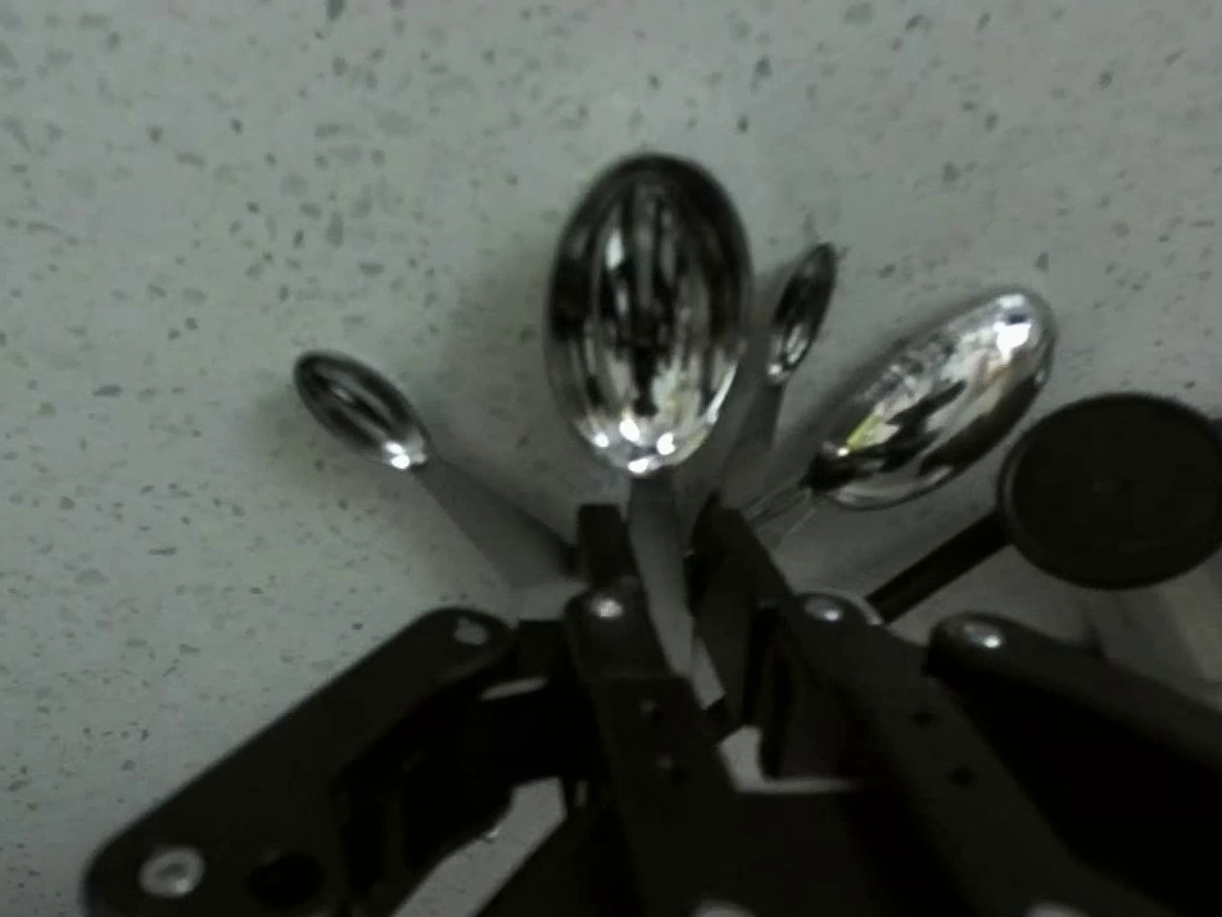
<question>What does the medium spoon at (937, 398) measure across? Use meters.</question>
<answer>About 0.023m.</answer>
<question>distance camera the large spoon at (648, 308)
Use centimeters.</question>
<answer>13.5cm or so.</answer>
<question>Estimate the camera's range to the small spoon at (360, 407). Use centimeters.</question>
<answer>Somewhere near 14.4cm.</answer>
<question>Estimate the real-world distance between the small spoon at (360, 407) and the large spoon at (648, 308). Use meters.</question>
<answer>0.046m or so.</answer>
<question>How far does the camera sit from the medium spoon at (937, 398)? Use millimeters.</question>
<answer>About 153mm.</answer>
